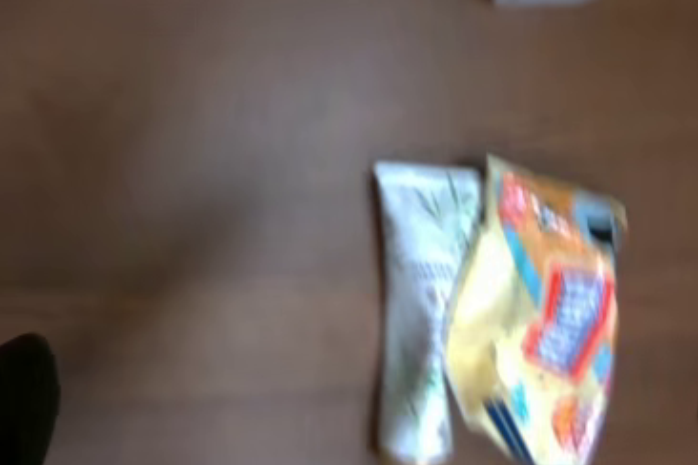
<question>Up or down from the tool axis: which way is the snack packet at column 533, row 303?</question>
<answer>Move down.</answer>
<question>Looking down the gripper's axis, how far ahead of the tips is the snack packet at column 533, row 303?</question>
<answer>26.5 cm in the pointing direction.</answer>
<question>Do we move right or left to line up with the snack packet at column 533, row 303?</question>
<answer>For the snack packet at column 533, row 303, it's right.</answer>
